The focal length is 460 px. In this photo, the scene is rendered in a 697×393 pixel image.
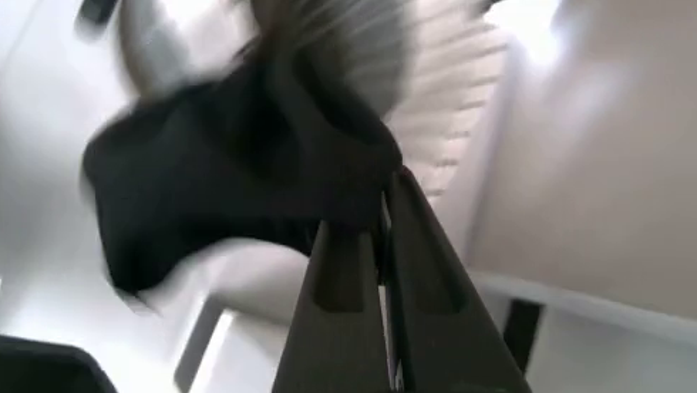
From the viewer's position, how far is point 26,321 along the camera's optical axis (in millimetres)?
669

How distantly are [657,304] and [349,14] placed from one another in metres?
0.723

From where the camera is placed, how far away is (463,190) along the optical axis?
3.734 ft

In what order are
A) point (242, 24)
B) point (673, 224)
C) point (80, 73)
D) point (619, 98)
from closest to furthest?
point (242, 24) → point (80, 73) → point (673, 224) → point (619, 98)

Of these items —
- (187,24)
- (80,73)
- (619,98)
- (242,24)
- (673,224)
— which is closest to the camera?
(242,24)

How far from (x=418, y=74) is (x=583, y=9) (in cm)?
75.2

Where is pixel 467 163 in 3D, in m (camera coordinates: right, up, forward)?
(0.291, 0.084, 1.141)

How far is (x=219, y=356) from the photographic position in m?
0.698

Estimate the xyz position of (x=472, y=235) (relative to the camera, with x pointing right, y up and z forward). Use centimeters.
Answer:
(30.7, -9.5, 115.6)

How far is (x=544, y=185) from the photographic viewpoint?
1.047 meters

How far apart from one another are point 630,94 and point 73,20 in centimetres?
104.8

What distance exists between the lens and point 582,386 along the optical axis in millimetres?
958

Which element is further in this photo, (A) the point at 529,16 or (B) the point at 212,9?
(A) the point at 529,16

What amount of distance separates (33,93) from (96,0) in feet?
0.553

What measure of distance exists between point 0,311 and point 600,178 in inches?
42.97

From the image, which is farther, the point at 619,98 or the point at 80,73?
the point at 619,98

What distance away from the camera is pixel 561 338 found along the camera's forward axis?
3.439 feet

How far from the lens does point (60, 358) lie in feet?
0.854

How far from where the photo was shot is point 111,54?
27.68 inches

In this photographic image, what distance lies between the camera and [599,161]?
3.180 feet

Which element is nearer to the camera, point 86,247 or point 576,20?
point 86,247

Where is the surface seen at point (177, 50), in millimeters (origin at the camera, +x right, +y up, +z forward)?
(-173, 148, 453)

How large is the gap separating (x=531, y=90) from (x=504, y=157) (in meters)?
0.179
